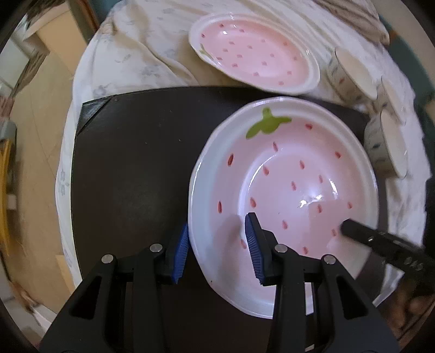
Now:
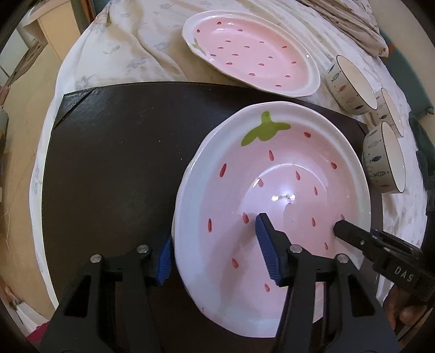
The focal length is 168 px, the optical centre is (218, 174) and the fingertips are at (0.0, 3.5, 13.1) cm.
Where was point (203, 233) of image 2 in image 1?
[214, 214]
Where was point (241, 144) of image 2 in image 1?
[246, 137]
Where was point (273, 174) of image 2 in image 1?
[278, 162]
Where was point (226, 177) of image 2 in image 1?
[234, 166]
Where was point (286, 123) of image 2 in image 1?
[287, 117]
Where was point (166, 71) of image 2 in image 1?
[178, 77]
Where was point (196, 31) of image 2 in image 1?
[201, 36]
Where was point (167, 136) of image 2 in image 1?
[184, 135]
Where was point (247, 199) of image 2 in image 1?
[254, 185]
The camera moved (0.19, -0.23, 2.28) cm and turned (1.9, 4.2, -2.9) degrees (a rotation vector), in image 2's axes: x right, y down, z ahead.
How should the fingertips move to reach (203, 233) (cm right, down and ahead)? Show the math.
Match in image 1: (214, 214)
Lens distortion: too large to triangulate
Estimated depth ≈ 9.8 cm
Right of the camera = (x − centre x) × depth ÷ focal length = (203 − 218) × 9.8 ÷ 168 = -0.9 cm
Down from the camera = (y − centre y) × depth ÷ focal length = (233 − 174) × 9.8 ÷ 168 = 3.4 cm
Offset = (right, down, depth) − fingertips = (-0.9, 3.4, 9.8) − (0.0, 3.5, 13.1) = (-0.9, -0.1, -3.3) cm
Between the fingers? maybe
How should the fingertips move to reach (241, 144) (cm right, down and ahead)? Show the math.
Match in image 1: (246, 137)
Lens distortion: small
With the camera's turn undone = (246, 137) rotated by (-1.9, -4.2, 2.9) degrees = (235, 144)
Parallax in x = 235 − 241 = -6 px, too small to triangulate
Estimated depth ≈ 11.6 cm
Right of the camera = (x − centre x) × depth ÷ focal length = (241 − 218) × 11.6 ÷ 168 = 1.6 cm
Down from the camera = (y − centre y) × depth ÷ focal length = (144 − 174) × 11.6 ÷ 168 = -2.1 cm
Offset = (right, down, depth) − fingertips = (1.6, -2.1, 11.6) − (0.0, 3.5, 13.1) = (1.6, -5.6, -1.5) cm
Between the fingers? no
